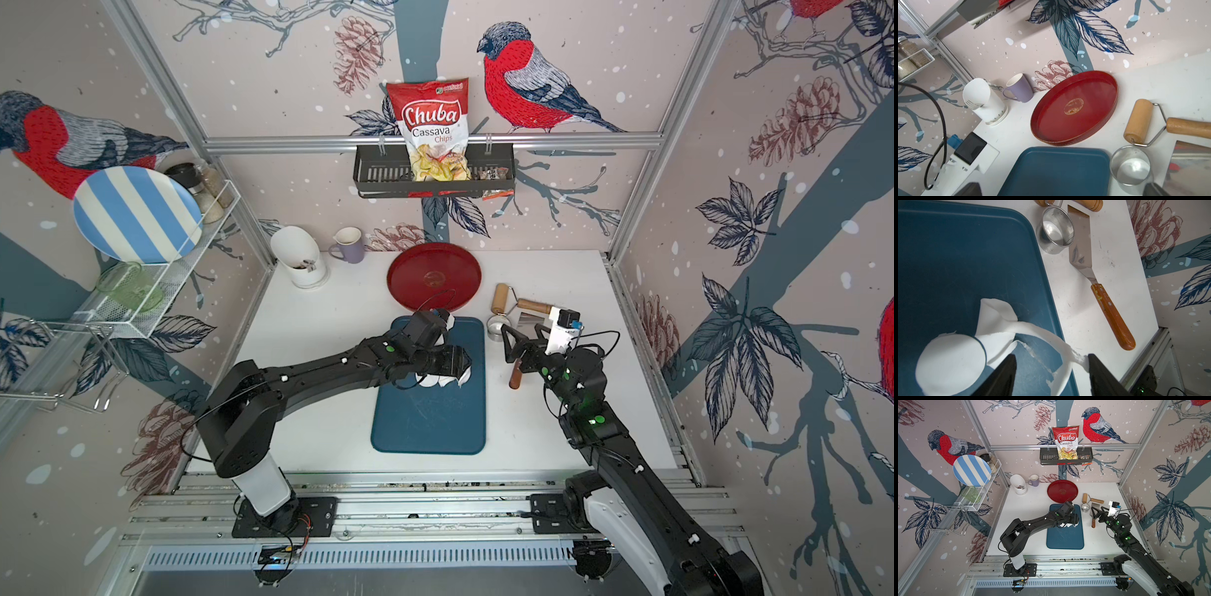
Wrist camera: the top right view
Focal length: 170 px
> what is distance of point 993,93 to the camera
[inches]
approx. 28.3 inches
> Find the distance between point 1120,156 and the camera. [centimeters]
approx. 32.5 centimeters
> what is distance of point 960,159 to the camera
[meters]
approx. 0.212 meters
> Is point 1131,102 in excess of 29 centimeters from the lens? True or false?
true
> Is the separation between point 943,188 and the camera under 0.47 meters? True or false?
true
